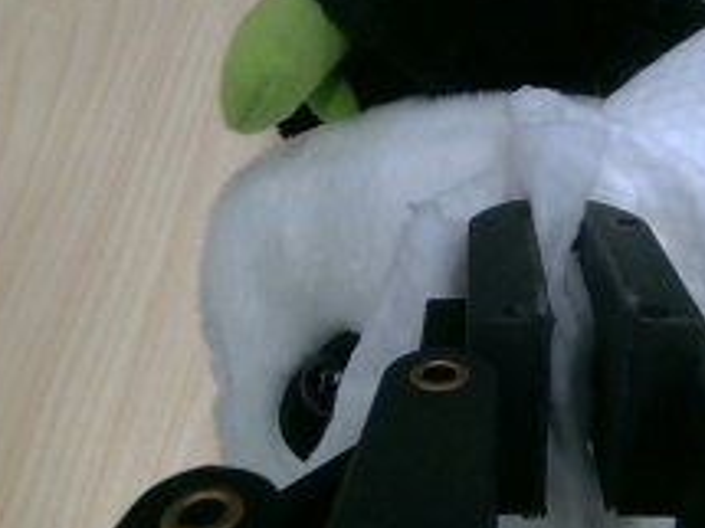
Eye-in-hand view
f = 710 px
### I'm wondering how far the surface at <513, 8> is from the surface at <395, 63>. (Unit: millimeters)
22mm

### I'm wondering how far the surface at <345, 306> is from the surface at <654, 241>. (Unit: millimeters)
46mm

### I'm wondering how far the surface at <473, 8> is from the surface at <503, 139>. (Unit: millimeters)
29mm

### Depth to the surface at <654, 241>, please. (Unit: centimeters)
8.1cm

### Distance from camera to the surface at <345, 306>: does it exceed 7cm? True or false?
True

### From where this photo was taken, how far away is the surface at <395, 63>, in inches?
4.7in

